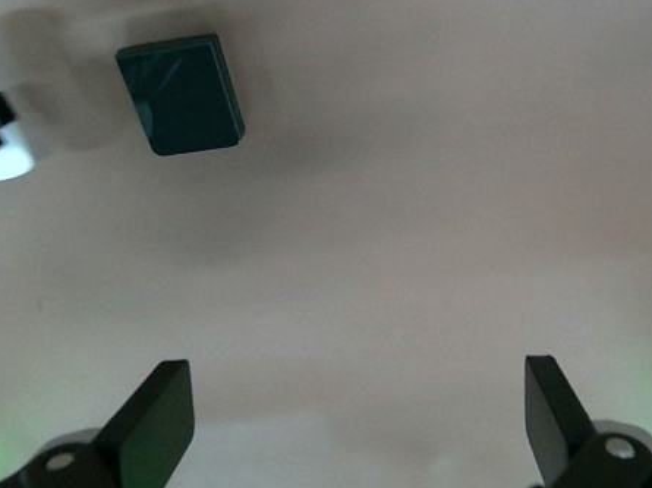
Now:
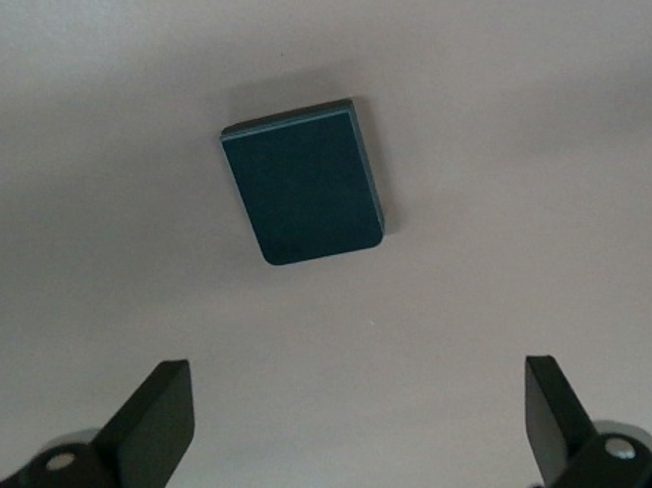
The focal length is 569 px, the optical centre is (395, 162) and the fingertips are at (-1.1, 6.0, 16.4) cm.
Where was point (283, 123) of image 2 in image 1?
[162, 49]
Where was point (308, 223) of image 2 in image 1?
[184, 125]
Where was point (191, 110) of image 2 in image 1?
[92, 32]
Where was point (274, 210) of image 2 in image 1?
[158, 114]
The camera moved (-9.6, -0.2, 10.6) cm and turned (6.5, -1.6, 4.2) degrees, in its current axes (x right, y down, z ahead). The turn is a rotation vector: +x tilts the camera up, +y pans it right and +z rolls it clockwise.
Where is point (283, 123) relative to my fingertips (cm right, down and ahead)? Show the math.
Match in image 1: (162, 49)
Lens distortion: small
Without the rotation = (162, 49) rotated by (-6.5, 1.6, -4.2) degrees = (178, 132)
Shift in x = 178 − 283 = -105 px
Pixels from centre = 178 − 395 = -217 px
Depth = (focal length × move right − pixels from centre × move ahead) ÷ shift = (569 × (-9.6) − (-217) × 10.6) ÷ (-105) = (-5462.4 − (-2300.2)) ÷ (-105) = -3162.2 ÷ (-105) = 30.1 cm
Right of the camera = (x − centre x) × depth ÷ focal length = (283 − 395) × 30.1 ÷ 569 = -5.9 cm
Down from the camera = (y − centre y) × depth ÷ focal length = (123 − 162) × 30.1 ÷ 569 = -2.1 cm
From the fingertips = (right, down, depth) − fingertips = (-5.9, -2.1, 30.1) − (-1.1, 6.0, 16.4) = (-4.8, -8.1, 13.7) cm
If I closed now, would that point be between the fingertips? no
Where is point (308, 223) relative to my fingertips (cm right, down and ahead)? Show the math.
Match in image 1: (184, 125)
Lens distortion: small
Without the rotation = (184, 125) rotated by (-6.5, 1.6, -4.2) degrees = (202, 204)
Shift in x = 202 − 308 = -106 px
Pixels from centre = 202 − 395 = -193 px
Depth = (focal length × move right − pixels from centre × move ahead) ÷ shift = (569 × (-9.6) − (-193) × 10.6) ÷ (-106) = (-5462.4 − (-2045.8)) ÷ (-106) = -3416.6 ÷ (-106) = 32.2 cm
Right of the camera = (x − centre x) × depth ÷ focal length = (308 − 395) × 32.2 ÷ 569 = -4.9 cm
Down from the camera = (y − centre y) × depth ÷ focal length = (223 − 162) × 32.2 ÷ 569 = 3.5 cm
From the fingertips = (right, down, depth) − fingertips = (-4.9, 3.5, 32.2) − (-1.1, 6.0, 16.4) = (-3.8, -2.5, 15.8) cm
If I closed now, would that point be between the fingertips? no
